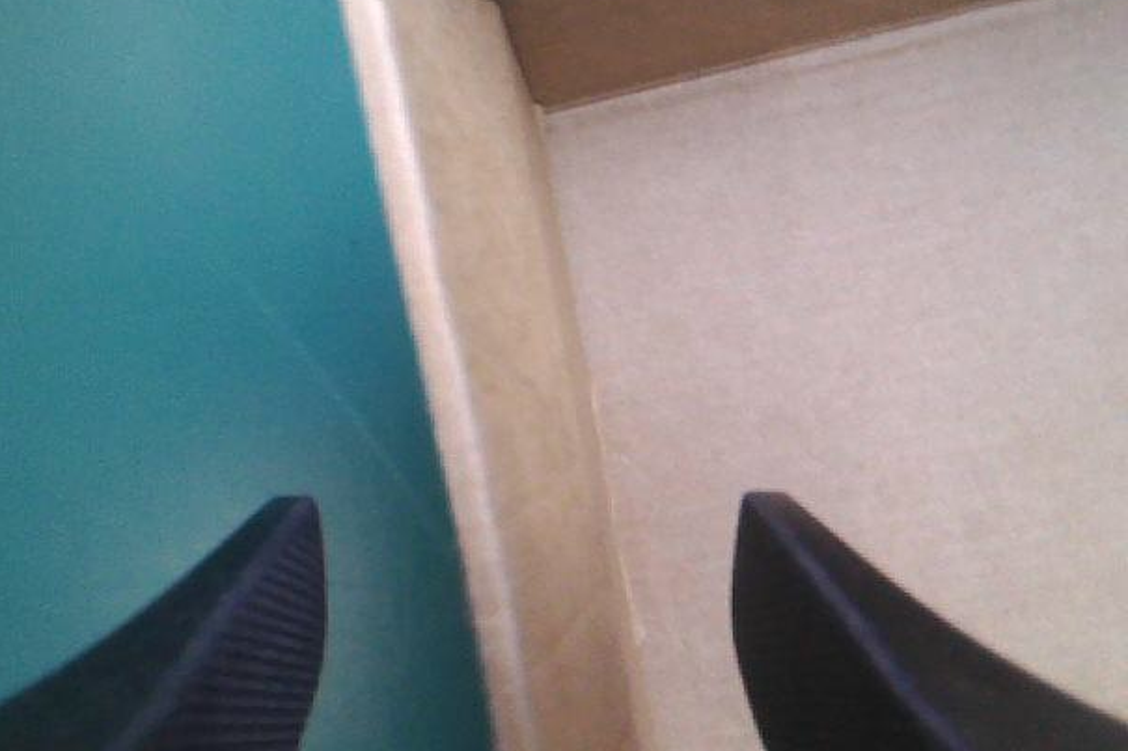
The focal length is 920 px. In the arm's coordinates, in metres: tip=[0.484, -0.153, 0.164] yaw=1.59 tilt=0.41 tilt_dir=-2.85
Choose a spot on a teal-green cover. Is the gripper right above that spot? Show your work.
Teal-green cover: at (172, 340)
Spot straight below the gripper: (571, 475)
Offset right in the image ≈ -0.088 m
Offset up in the image ≈ 0.032 m
Image right, in the arm's axes = (cos(yaw), sin(yaw)) = (cos(1.59), sin(1.59)) = (-0.019, 1.000)
Image up, in the arm's axes = (-sin(yaw), cos(yaw)) = (-1.000, -0.019)
Move = offset right * image right + offset up * image up = -0.088 * (-0.019, 1.000) + 0.032 * (-1.000, -0.019) = (-0.030, -0.089) m
New position = tip + move = (0.484, -0.153) + (-0.030, -0.089) = (0.454, -0.242) m
Length of the move = sqrt((-0.030)^2 + (-0.089)^2) = 0.094 m
Lined up (within 0.02 m)? 0.094 >= 0.02, so no
